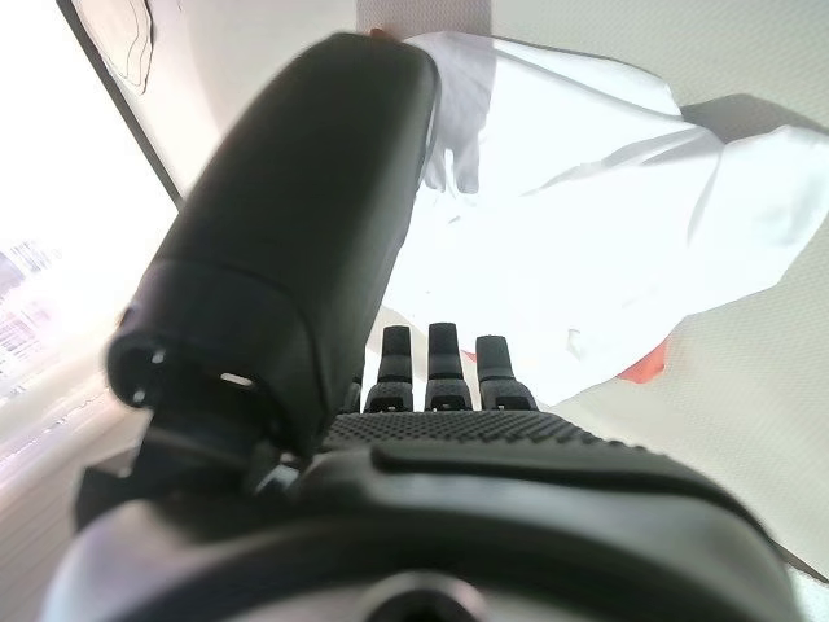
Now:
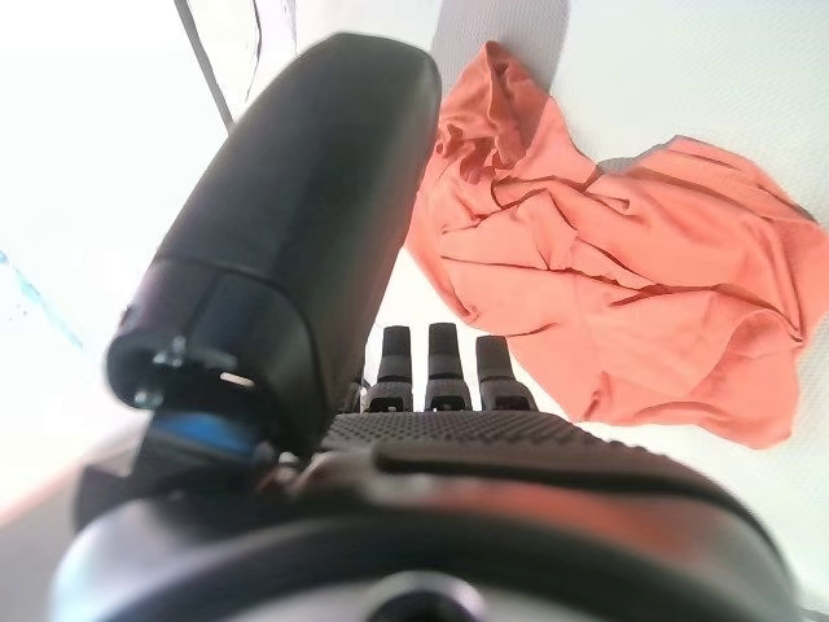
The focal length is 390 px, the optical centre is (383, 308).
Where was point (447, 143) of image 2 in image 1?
hidden
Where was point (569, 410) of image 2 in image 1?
hidden
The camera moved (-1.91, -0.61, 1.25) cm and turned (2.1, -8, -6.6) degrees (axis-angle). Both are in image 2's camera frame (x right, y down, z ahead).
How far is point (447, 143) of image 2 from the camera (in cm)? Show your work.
Match in image 1: hidden, so can't triangulate
Depth ≈ 35.1 cm
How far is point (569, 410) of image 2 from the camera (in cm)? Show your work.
Match in image 1: hidden, so can't triangulate
Depth ≈ 38.6 cm
